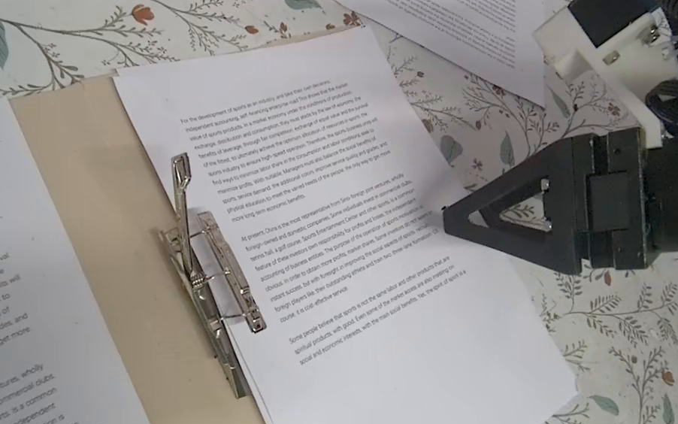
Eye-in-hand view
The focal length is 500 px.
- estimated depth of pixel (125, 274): 26 cm
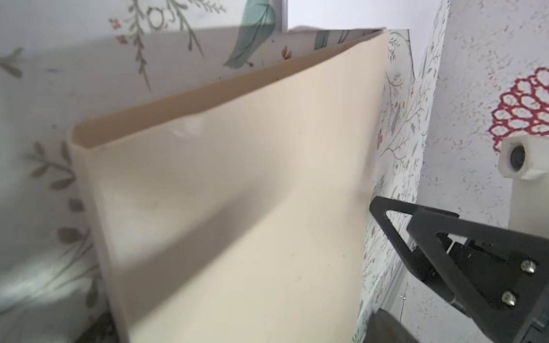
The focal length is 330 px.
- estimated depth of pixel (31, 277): 7 cm
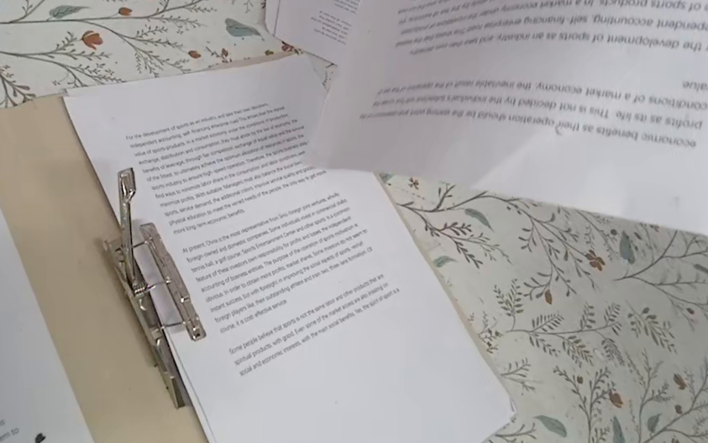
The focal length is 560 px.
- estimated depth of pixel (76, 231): 30 cm
